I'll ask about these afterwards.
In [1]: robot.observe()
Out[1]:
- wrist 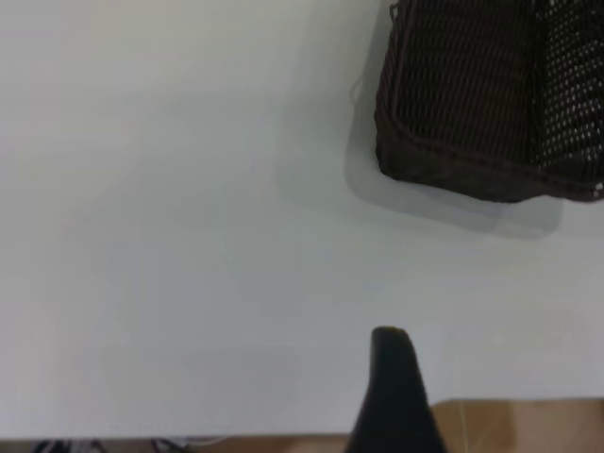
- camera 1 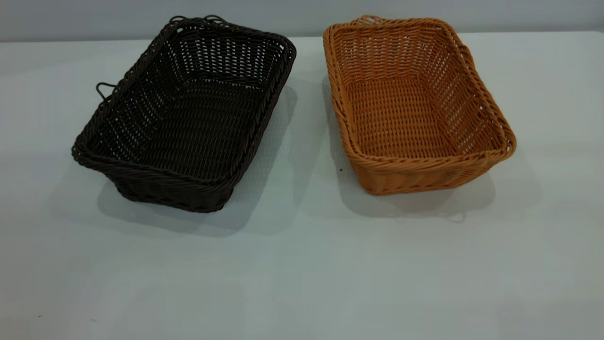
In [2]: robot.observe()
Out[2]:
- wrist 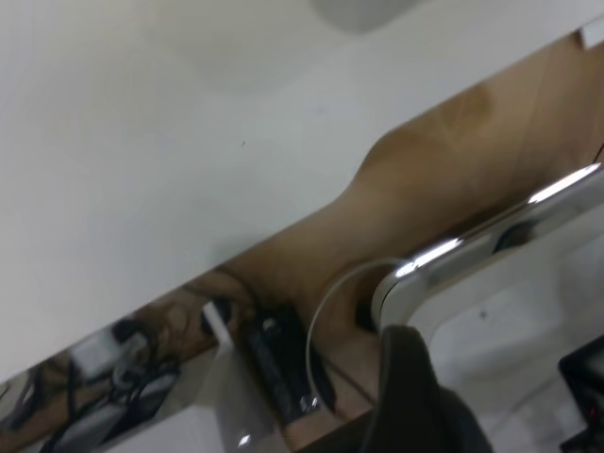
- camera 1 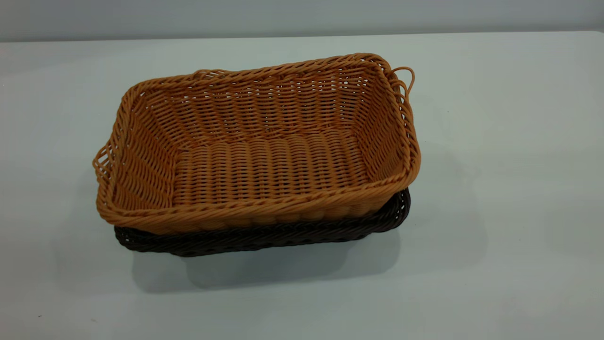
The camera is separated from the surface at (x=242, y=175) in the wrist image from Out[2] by 39.3 cm.
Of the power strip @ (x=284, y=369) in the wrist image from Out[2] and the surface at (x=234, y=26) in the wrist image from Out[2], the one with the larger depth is the power strip @ (x=284, y=369) in the wrist image from Out[2].
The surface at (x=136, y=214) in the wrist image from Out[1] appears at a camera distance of 49.0 cm.
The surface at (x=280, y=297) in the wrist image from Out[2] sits 119.5 cm from the camera.
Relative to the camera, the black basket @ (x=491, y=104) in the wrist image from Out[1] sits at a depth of 55.5 cm.
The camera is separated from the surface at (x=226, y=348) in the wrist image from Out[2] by 113.1 cm.
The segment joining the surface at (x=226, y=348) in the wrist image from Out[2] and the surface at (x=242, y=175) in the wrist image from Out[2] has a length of 79.2 cm.
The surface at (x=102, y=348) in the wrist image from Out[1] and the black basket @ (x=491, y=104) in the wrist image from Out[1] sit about 40.8 cm from each other.
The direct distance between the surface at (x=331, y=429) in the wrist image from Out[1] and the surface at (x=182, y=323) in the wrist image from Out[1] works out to 14.2 cm.
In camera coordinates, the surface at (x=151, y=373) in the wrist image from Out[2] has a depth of 114.5 cm.
